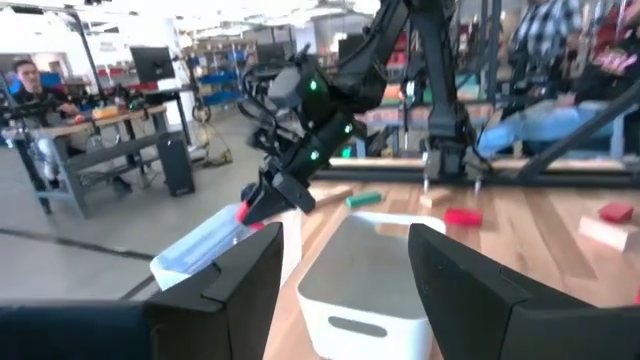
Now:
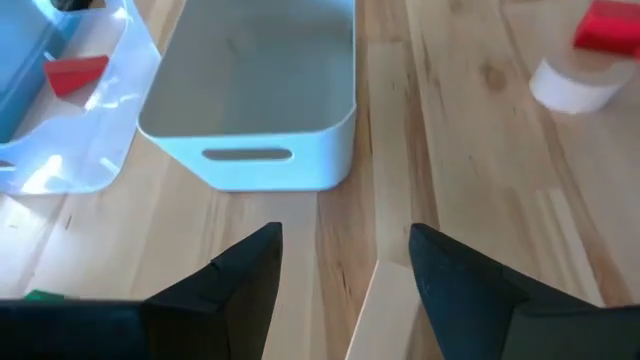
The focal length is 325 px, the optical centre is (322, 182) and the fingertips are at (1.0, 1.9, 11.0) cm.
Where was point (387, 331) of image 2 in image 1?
out of view
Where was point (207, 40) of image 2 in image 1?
[339, 255]
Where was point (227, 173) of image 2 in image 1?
[337, 341]
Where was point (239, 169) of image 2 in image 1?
[345, 338]
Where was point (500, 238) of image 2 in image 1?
out of view
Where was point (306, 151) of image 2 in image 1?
[398, 334]
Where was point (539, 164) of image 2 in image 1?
out of view
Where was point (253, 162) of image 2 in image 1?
[358, 334]
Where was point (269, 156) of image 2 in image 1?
[371, 332]
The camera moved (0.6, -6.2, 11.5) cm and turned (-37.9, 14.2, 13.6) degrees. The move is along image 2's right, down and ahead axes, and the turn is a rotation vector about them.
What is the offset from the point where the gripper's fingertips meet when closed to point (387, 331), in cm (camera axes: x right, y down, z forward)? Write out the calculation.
Same point in image 1: out of view, so can't triangulate
Estimated depth ≈ 20.3 cm
Right of the camera = (x - centre x) * depth / focal length = (387 - 322) * 20.3 / 325 = 4.1 cm
Down from the camera = (y - centre y) * depth / focal length = (331 - 182) * 20.3 / 325 = 9.3 cm
From the fingertips = (right, down, depth) - fingertips = (4.1, 9.3, 20.3) - (1.0, 1.9, 11.0) = (3.1, 7.4, 9.3) cm
Between the fingers? no
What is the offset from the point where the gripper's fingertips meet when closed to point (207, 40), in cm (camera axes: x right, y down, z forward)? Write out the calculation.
Same point in image 1: (339, 255)
Lens distortion: small
Without the rotation = (339, 255) rotated by (37.9, -14.2, -13.6) degrees = (243, 33)
Parallax in x = 243 - 207 = 36 px
Pixels from centre = 243 - 322 = -79 px
Depth = (focal length * move right - pixels from centre * move ahead) / parallax = (325 * 0.6 - (-79) * 11.5) / 36 = (195 - (-908.5)) / 36 = 1103.5 / 36 = 30.7 cm
Right of the camera = (x - centre x) * depth / focal length = (207 - 322) * 30.7 / 325 = -10.9 cm
Down from the camera = (y - centre y) * depth / focal length = (40 - 182) * 30.7 / 325 = -13.4 cm
From the fingertips = (right, down, depth) - fingertips = (-10.9, -13.4, 30.7) - (1.0, 1.9, 11.0) = (-11.9, -15.3, 19.7) cm
Between the fingers? no
